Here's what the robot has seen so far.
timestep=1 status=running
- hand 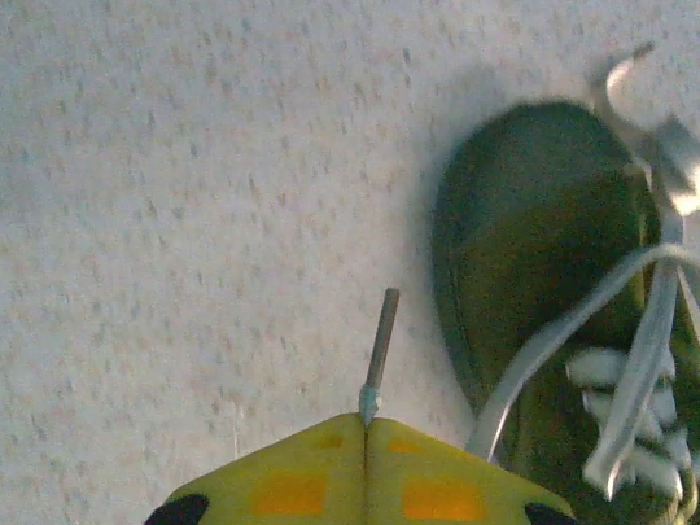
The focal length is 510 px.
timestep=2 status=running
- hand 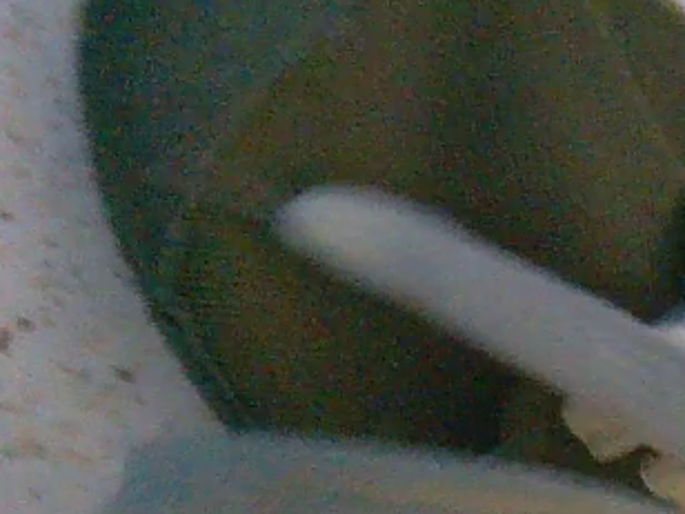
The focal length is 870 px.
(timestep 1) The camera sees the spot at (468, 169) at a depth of 19.5 cm.
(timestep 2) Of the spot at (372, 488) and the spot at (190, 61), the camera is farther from the spot at (190, 61).
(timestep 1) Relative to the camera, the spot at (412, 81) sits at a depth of 21.8 cm.
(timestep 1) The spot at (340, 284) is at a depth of 21.1 cm.
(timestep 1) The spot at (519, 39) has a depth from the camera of 22.8 cm.
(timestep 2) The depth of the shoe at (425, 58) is 12.1 cm.
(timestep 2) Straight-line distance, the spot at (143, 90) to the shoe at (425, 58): 3.8 cm.
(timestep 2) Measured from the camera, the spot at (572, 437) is 10.2 cm away.
